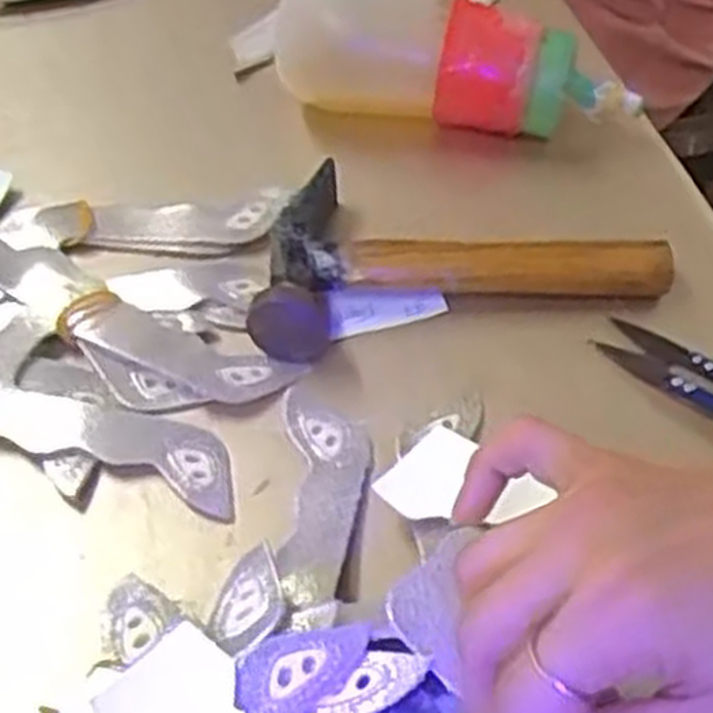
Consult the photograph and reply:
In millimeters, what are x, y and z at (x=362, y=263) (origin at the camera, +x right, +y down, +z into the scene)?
(3, -35, 409)

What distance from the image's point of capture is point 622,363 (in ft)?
1.300

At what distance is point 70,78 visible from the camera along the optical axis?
0.521m

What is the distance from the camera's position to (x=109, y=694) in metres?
0.289

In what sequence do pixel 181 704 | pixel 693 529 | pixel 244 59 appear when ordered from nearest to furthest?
pixel 693 529, pixel 181 704, pixel 244 59

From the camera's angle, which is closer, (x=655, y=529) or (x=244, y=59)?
(x=655, y=529)

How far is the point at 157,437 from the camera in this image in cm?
38.2

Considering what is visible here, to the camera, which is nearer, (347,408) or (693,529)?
(693,529)

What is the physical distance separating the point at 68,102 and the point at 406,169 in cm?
15.9

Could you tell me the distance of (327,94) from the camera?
48.3 centimetres

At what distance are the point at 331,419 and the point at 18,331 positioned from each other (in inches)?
4.68

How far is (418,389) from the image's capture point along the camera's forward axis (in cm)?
39.7

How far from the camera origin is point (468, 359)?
1.331ft

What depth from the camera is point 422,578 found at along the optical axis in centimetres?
31.8

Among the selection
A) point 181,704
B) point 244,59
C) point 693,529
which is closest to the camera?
point 693,529

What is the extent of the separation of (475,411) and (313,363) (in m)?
0.064

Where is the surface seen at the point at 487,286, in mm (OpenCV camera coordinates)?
(51, -27, 413)

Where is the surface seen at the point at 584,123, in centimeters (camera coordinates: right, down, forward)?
(10.1, -10.2, 46.6)

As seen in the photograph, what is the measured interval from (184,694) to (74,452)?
116 mm

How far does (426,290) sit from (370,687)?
16.9 cm

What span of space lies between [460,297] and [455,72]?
10.4 centimetres

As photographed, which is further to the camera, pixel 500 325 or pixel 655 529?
pixel 500 325

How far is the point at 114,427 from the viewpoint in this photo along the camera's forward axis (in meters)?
0.385
